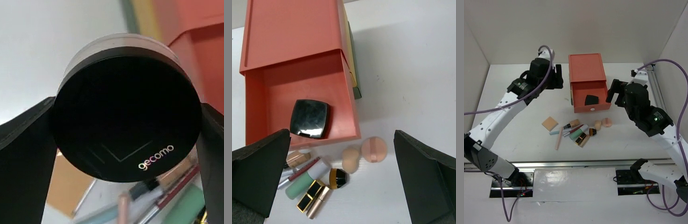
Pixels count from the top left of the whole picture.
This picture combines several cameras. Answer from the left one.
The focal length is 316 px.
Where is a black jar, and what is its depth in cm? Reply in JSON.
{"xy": [125, 113], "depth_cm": 12.6}
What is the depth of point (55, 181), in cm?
40.3
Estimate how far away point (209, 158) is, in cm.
11.7
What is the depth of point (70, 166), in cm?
41.0
